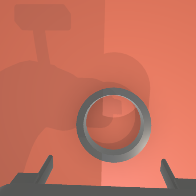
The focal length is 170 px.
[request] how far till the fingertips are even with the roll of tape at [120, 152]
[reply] It's 2.9in.
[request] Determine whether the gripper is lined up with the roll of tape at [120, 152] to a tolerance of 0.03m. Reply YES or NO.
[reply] NO
